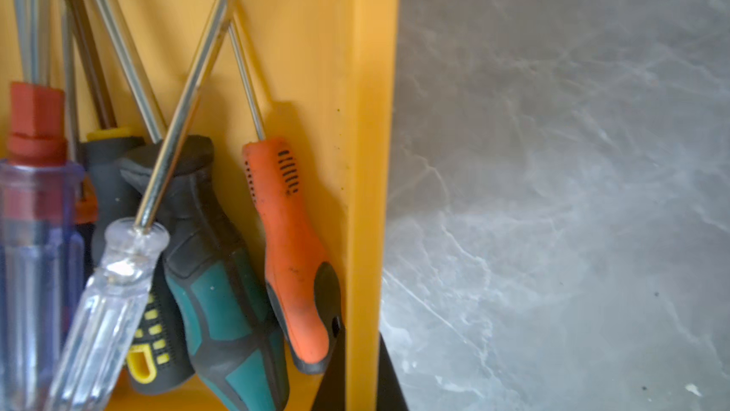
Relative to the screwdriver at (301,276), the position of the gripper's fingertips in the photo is lower.
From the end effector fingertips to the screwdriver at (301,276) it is 0.027m.
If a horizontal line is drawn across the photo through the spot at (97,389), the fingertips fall above it.
